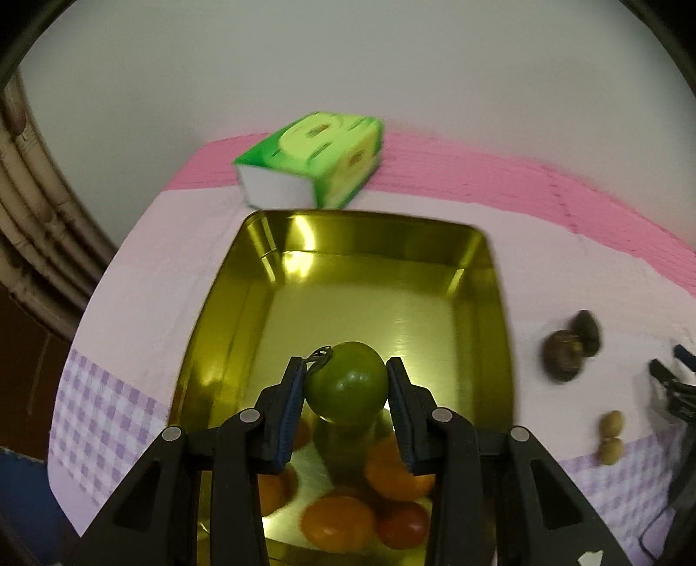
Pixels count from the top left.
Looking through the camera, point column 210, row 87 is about 0.288 m away.
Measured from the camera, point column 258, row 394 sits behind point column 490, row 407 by 0.030 m.
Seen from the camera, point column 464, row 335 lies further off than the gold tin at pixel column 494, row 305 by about 0.031 m.
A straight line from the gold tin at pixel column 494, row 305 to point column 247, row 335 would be 0.168 m long.
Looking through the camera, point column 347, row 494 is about 0.128 m away.
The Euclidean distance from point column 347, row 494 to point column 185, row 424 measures 0.102 m.
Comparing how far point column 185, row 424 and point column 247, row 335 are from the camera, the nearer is point column 185, row 424.
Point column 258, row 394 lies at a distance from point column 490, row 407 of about 0.147 m.
